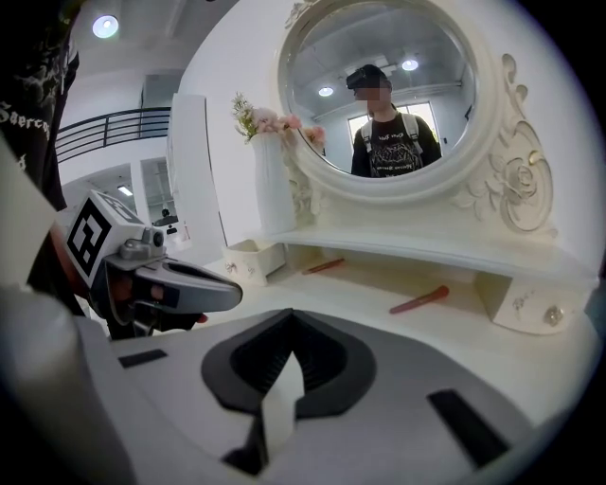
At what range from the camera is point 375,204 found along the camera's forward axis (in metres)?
0.25

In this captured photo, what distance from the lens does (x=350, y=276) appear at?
27.8 centimetres

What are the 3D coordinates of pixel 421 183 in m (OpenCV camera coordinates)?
(0.200, -0.096, 0.185)

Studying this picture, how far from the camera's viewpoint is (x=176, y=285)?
0.10m

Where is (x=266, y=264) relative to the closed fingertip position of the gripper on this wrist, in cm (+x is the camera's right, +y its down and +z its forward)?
(-6.5, -0.4, 18.9)

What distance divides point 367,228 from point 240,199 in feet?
2.05

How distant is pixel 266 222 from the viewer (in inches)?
12.73

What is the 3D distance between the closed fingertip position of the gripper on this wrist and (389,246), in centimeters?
15.0

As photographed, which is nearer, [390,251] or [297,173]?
[390,251]

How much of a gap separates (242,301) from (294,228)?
0.20 meters

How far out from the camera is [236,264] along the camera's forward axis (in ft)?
1.00

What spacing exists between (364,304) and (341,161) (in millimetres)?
3914

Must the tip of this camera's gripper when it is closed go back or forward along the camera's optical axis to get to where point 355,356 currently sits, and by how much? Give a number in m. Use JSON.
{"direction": "back", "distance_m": 0.057}

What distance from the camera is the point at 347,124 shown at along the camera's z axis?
2873 mm

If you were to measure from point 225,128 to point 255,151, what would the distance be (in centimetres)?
56.6

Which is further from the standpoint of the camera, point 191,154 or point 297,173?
point 191,154

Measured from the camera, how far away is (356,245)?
8.03 inches

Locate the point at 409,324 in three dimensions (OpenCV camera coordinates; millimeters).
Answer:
(141, 108, 144)

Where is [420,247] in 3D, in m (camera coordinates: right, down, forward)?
(0.153, 0.008, 0.150)

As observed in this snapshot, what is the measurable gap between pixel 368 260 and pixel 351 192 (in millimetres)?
153

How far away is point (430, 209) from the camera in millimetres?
195

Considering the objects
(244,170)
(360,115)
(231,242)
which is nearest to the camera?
(244,170)

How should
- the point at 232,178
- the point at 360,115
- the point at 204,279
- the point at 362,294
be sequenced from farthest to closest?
1. the point at 360,115
2. the point at 232,178
3. the point at 362,294
4. the point at 204,279

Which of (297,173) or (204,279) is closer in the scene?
(204,279)

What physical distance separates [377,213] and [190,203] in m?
1.04

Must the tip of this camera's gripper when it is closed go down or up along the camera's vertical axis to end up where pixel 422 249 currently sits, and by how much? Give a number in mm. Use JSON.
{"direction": "up", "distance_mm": 43}

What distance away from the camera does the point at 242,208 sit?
0.68m
